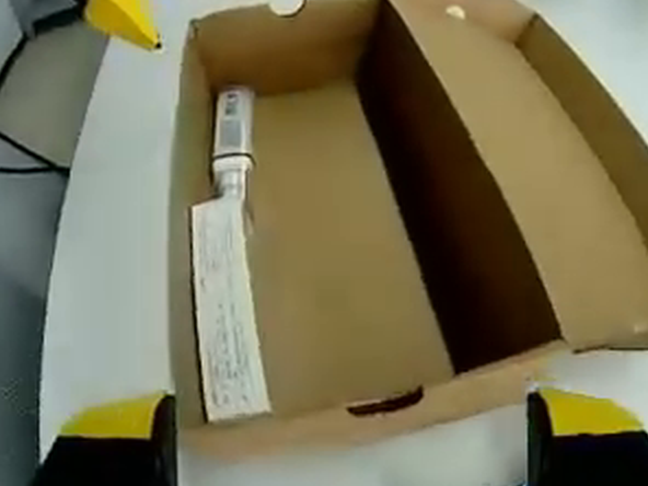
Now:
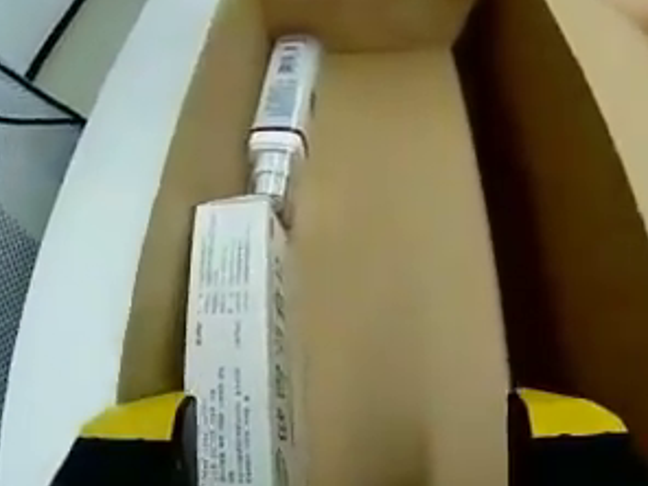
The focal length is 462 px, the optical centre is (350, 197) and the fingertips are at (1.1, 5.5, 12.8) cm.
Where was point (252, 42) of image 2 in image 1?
[202, 94]
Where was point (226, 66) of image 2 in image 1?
[192, 113]
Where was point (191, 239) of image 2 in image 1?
[191, 231]
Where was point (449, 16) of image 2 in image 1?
[348, 56]
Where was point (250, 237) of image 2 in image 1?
[233, 221]
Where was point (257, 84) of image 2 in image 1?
[210, 124]
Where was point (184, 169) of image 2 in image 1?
[179, 188]
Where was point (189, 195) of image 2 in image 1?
[185, 202]
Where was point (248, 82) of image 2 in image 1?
[204, 123]
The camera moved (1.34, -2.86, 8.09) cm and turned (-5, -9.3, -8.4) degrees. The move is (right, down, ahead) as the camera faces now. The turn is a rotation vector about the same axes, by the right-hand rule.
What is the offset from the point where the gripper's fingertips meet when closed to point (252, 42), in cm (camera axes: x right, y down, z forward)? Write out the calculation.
Same point in image 1: (202, 94)
Lens distortion: too large to triangulate
Depth ≈ 24.7 cm
Right of the camera ≈ -5.5 cm
Down from the camera ≈ -8.8 cm
From the fingertips = (right, down, depth) - fingertips = (-5.5, -8.8, 24.7) - (1.1, 5.5, 12.8) = (-6.6, -14.3, 11.9) cm
Between the fingers? no
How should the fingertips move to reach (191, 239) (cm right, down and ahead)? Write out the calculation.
Same point in image 1: (191, 231)
Lens distortion: small
With the camera's turn undone = (191, 231) rotated by (5, 9.3, 8.4) degrees = (271, 173)
Disparity in x = 271 - 191 = 80 px
Pixels from centre = 271 - 350 = -79 px
Depth = (focal length × move right - pixels from centre × move ahead) / disparity = (462 × 1.34 - (-79) × 8.09) / 80 = (619.08 - (-639.11)) / 80 = 1258.19 / 80 = 15.7 cm
Right of the camera ≈ -5.7 cm
Down from the camera ≈ 1.5 cm
From the fingertips = (right, down, depth) - fingertips = (-5.7, 1.5, 15.7) - (1.1, 5.5, 12.8) = (-6.8, -4.0, 2.9) cm
Between the fingers? no
